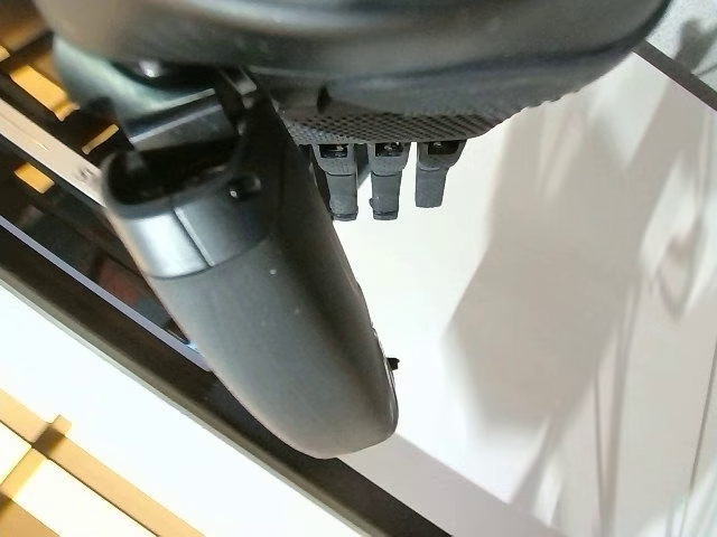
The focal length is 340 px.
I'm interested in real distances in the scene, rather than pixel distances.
From pixel (690,293) to pixel (450,138) it is 0.557 m.
Pixel (480,265) appears at a camera distance of 0.391 m.
The camera depth at pixel (371,125) is 0.081 m.
Pixel (450,138) has a depth from the camera of 0.092 m.
